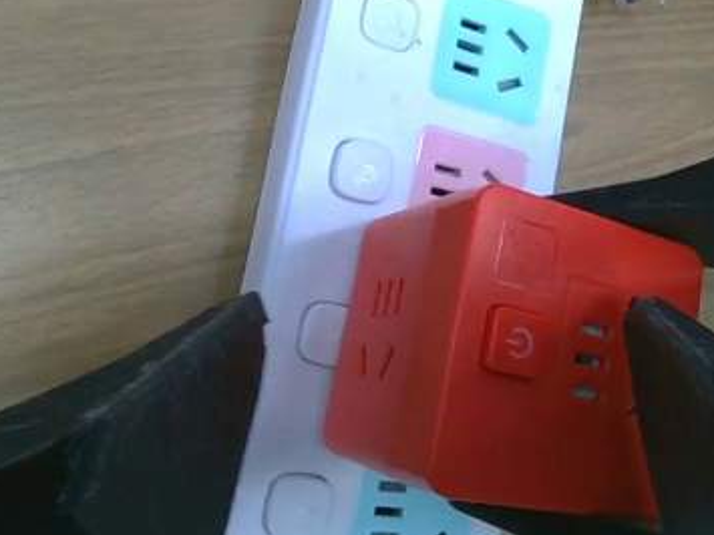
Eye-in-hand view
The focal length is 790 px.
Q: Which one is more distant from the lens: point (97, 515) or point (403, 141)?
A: My answer is point (403, 141).
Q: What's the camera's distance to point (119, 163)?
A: Maybe 21.2cm.
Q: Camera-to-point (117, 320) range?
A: Looks like 21.1cm.
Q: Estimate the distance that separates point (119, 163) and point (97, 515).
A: roughly 13.4cm
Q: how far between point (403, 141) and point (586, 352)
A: About 8.1cm, straight-line.
